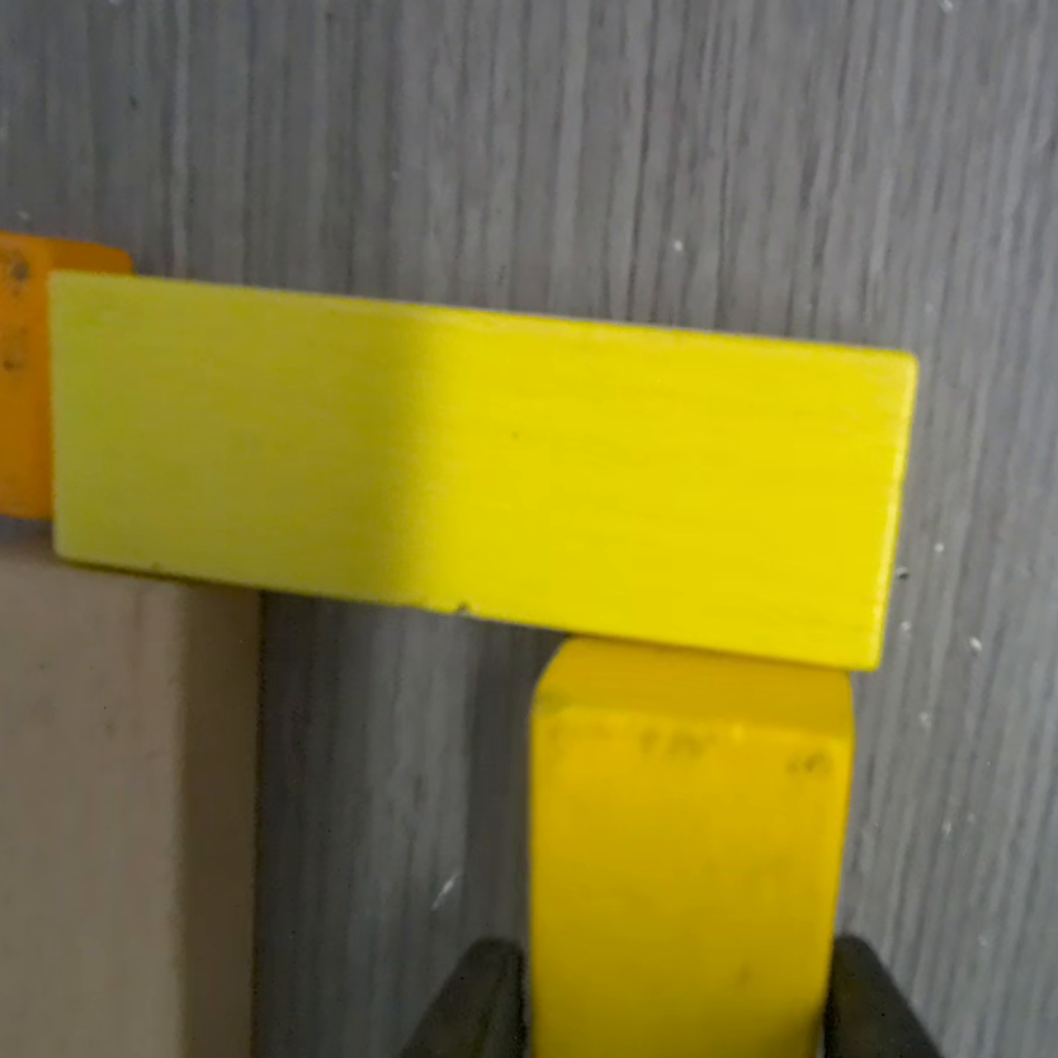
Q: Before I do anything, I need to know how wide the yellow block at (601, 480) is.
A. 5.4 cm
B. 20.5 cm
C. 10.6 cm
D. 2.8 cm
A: D
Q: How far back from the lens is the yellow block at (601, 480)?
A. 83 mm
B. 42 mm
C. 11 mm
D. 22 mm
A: A
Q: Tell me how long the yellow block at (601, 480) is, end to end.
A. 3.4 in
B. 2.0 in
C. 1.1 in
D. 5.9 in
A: A
